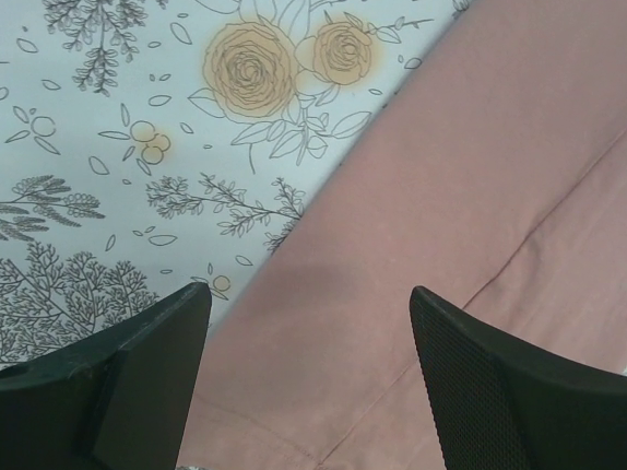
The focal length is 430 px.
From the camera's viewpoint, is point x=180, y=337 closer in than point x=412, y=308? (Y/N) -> Y
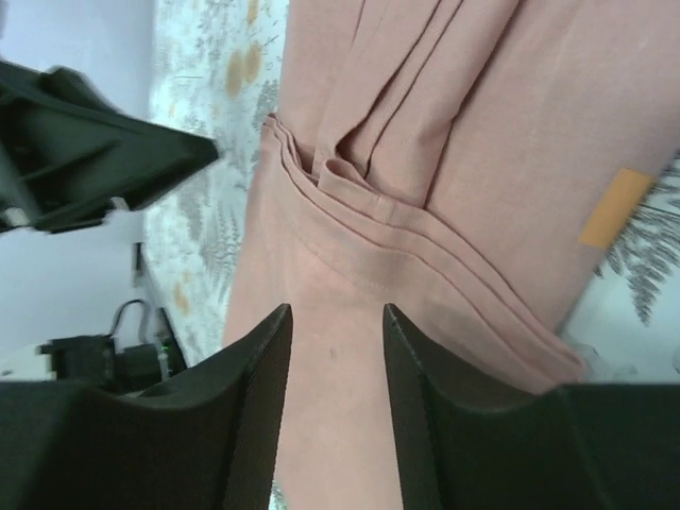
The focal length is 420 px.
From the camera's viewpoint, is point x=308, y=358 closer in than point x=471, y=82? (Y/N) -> N
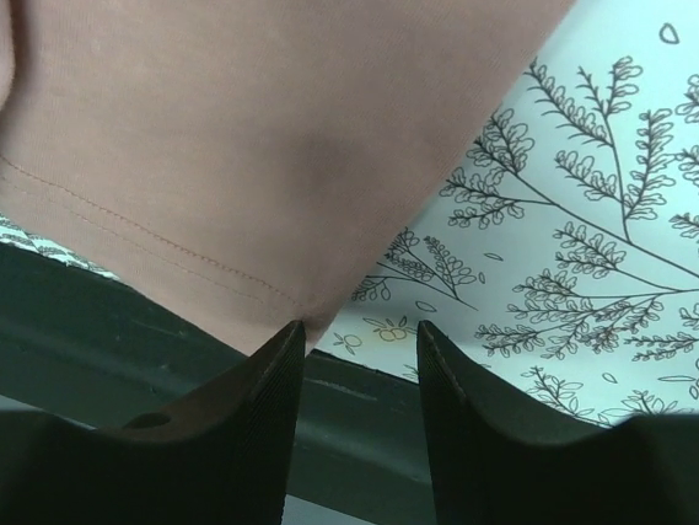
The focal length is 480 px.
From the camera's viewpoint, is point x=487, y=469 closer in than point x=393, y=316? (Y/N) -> Y
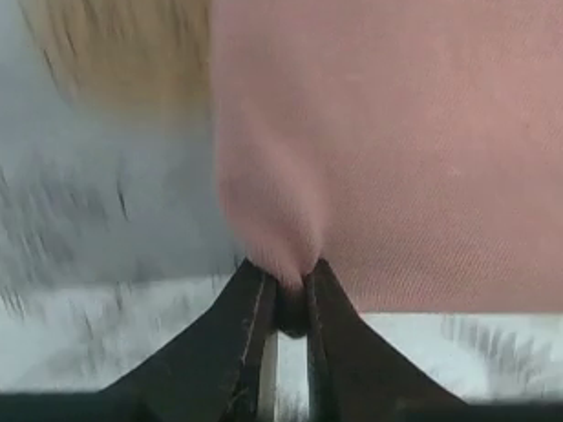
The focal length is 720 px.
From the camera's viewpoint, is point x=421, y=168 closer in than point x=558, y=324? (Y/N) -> Y
